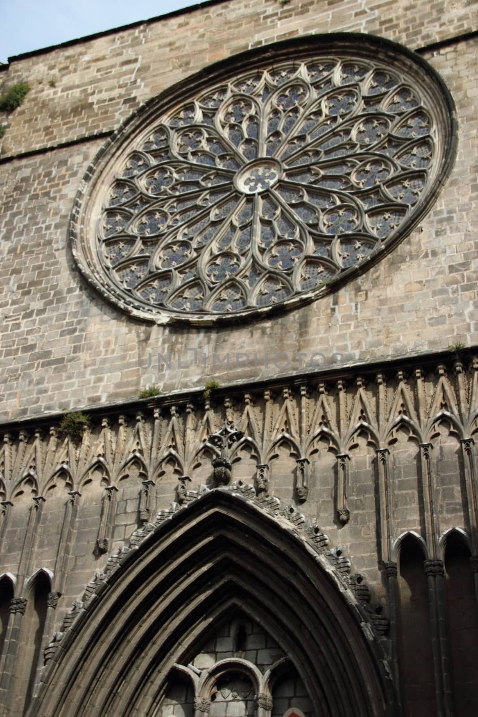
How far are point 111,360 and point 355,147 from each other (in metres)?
4.31

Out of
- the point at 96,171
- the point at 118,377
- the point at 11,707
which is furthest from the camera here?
the point at 96,171

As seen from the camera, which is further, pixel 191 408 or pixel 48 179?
pixel 48 179

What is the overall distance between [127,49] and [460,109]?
19.8 feet

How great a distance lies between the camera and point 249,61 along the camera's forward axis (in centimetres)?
1532

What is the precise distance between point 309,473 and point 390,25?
7195 mm

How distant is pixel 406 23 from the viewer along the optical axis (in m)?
14.3

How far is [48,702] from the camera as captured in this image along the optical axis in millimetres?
9938

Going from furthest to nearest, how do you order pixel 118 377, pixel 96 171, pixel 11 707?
pixel 96 171 > pixel 118 377 > pixel 11 707

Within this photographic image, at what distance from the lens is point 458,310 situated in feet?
36.4

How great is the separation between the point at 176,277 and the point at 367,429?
385 centimetres

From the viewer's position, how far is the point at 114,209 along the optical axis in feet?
47.5

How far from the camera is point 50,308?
13453 millimetres

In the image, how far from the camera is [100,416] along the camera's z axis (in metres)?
11.8

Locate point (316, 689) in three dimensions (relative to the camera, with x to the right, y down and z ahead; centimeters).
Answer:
(72, 307, 958)

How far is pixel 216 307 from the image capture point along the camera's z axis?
499 inches

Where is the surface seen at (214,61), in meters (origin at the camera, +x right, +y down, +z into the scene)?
(-0.37, -4.49, 15.63)

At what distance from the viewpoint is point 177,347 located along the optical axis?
40.2 ft

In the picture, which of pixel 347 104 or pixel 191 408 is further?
pixel 347 104

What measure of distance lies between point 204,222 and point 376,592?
6121mm

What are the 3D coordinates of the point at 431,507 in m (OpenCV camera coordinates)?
(1.81, 1.40, 9.73)

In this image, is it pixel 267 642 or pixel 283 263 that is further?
pixel 283 263

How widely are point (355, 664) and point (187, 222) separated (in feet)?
22.1
